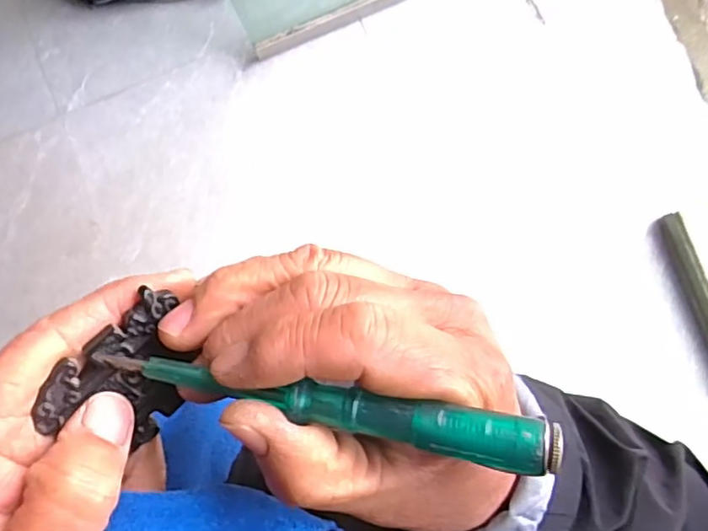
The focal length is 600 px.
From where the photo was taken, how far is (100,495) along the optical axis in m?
0.180

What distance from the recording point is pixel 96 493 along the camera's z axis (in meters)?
0.179

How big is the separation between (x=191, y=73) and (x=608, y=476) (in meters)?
1.499

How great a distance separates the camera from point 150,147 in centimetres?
152.2

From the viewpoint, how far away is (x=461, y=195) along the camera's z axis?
1671mm

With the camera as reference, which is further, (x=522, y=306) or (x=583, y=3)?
(x=522, y=306)

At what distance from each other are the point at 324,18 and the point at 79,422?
1.415 metres

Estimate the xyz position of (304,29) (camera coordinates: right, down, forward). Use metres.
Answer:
(-0.120, -0.576, 1.452)

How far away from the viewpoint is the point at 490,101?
158.0 centimetres

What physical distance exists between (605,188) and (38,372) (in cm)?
153.5

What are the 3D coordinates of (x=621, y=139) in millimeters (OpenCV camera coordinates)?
(667, -314, 1484)

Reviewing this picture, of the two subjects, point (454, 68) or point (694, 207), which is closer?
point (694, 207)

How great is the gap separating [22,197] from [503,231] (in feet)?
4.238

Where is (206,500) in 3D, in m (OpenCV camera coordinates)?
(-0.049, 0.078, 0.199)

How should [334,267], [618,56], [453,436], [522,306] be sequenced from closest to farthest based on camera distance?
[453,436]
[334,267]
[618,56]
[522,306]

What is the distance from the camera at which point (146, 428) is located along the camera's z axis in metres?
0.219

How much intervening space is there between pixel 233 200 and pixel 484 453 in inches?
56.87

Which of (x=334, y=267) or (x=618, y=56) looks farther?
(x=618, y=56)

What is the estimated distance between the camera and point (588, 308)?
164.0 cm

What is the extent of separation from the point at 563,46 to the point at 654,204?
458mm

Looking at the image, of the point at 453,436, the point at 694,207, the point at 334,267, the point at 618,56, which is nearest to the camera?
the point at 453,436

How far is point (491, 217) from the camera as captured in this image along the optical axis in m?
1.670

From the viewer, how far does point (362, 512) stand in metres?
0.190
